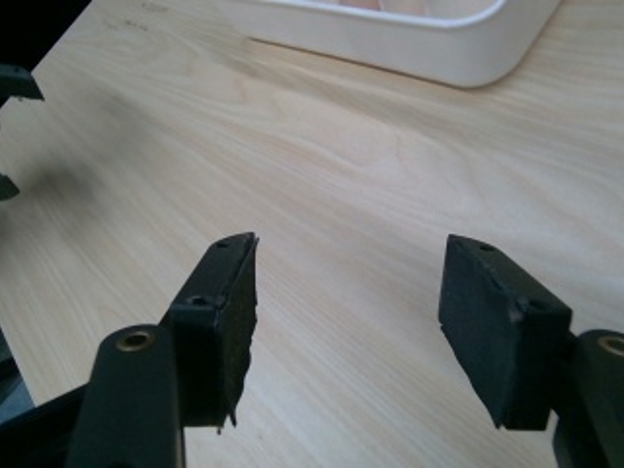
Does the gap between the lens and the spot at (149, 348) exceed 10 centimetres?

No

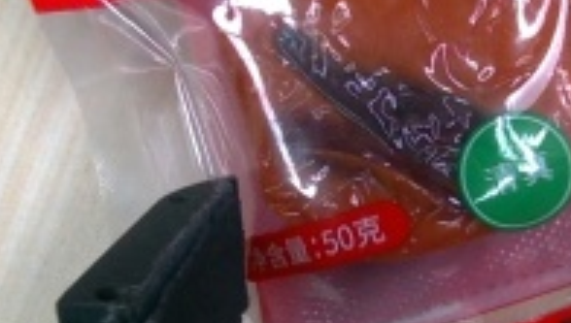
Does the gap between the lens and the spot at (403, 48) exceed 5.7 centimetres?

Yes

